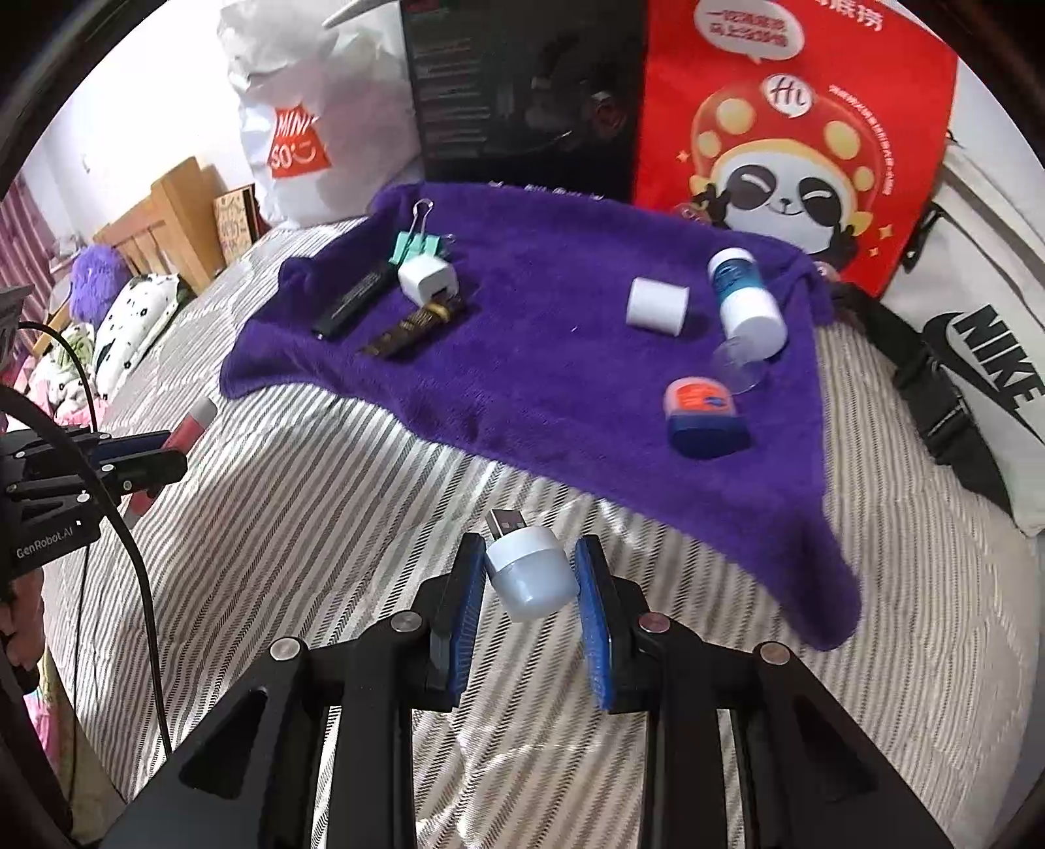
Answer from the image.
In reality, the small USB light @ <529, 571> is 2.2 centimetres wide.
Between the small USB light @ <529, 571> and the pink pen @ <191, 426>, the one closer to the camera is the small USB light.
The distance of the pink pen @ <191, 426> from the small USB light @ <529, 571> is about 18.8 centimetres.
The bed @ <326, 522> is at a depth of 17.4 centimetres.
